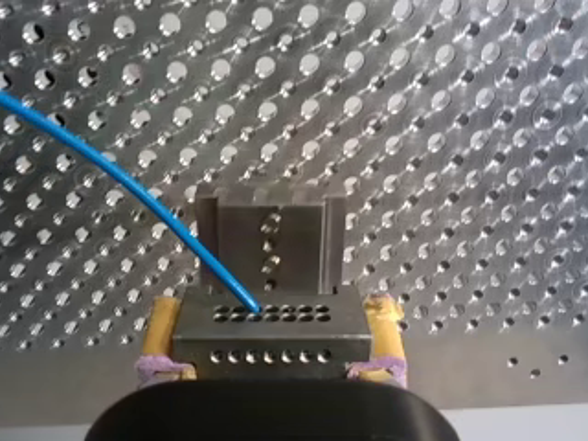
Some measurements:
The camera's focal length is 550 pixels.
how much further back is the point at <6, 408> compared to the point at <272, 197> ~17.8 cm
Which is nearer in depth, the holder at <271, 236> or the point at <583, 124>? the holder at <271, 236>
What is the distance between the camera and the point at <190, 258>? ~29.6 cm
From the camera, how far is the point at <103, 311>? ~31.0 cm
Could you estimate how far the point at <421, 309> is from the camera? ~32.0 cm
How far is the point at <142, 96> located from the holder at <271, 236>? ~12.9 cm
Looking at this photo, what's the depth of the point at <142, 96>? ~25.6 cm
